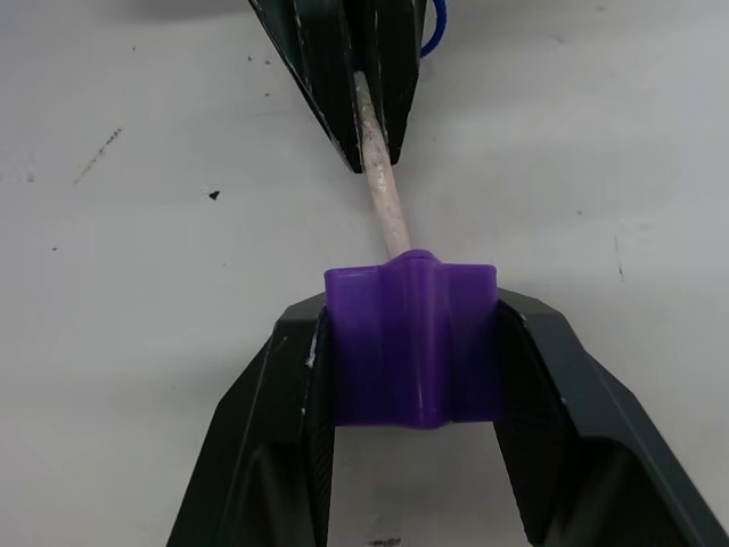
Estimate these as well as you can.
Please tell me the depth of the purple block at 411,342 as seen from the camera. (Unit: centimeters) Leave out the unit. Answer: 7.4
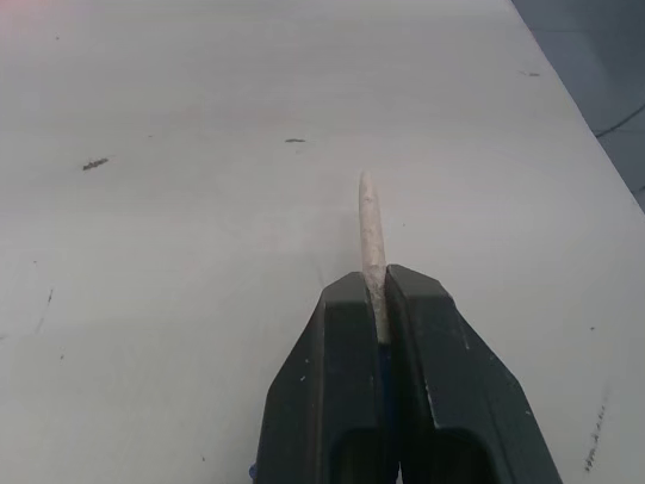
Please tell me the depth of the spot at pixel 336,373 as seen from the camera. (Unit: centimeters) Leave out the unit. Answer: 6.4
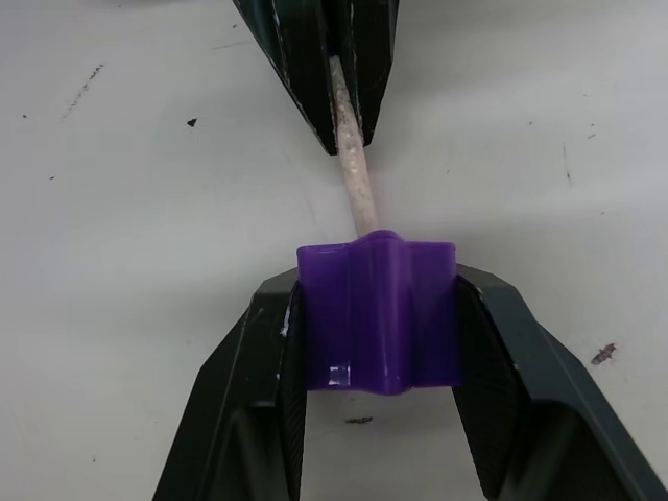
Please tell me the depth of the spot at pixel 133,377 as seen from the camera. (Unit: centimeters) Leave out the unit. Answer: 9.6
